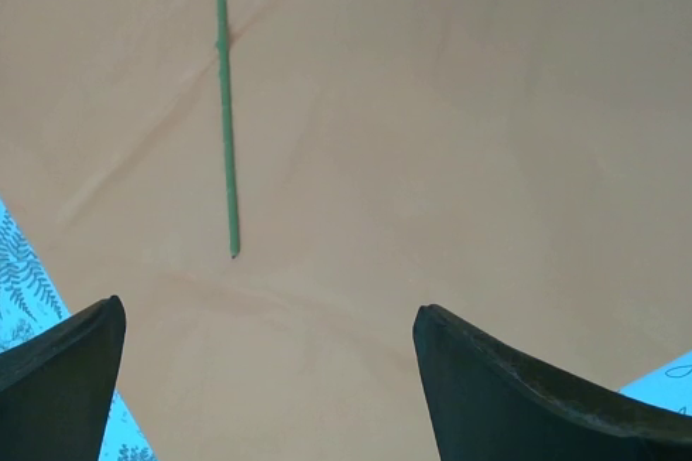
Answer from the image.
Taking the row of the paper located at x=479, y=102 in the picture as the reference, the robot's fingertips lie below it.
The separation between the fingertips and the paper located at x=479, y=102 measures 7.5 in.
